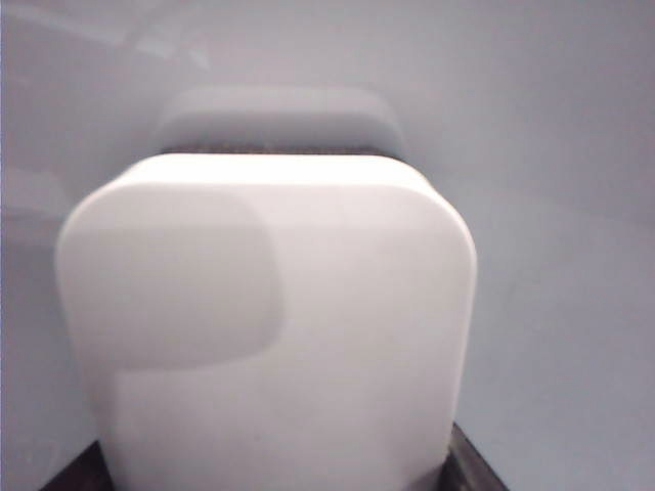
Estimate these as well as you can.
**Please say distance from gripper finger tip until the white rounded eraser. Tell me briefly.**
Measured at the fingertips, my distance to the white rounded eraser is 36 mm.

